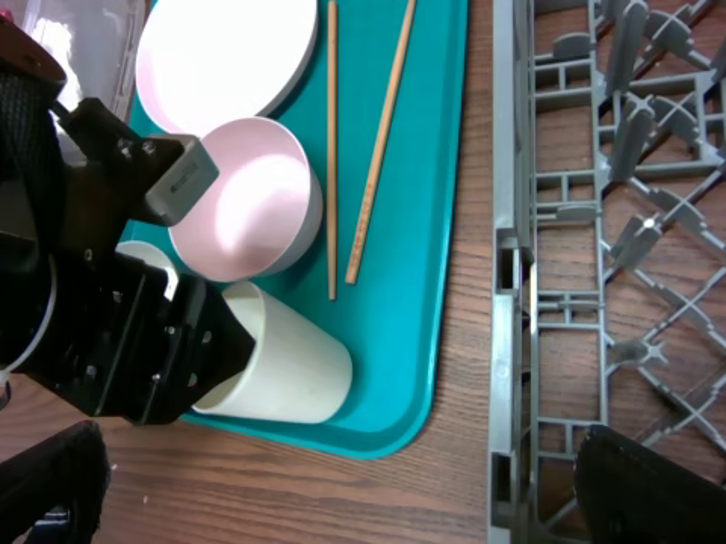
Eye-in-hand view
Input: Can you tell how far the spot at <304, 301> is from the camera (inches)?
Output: 14.2 in
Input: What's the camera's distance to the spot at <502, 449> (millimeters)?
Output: 205 mm
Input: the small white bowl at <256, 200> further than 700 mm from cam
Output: No
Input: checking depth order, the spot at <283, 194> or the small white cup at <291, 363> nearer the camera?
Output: The small white cup at <291, 363>
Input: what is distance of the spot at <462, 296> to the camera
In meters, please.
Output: 0.322 m
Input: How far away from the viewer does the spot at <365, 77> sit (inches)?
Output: 14.7 in
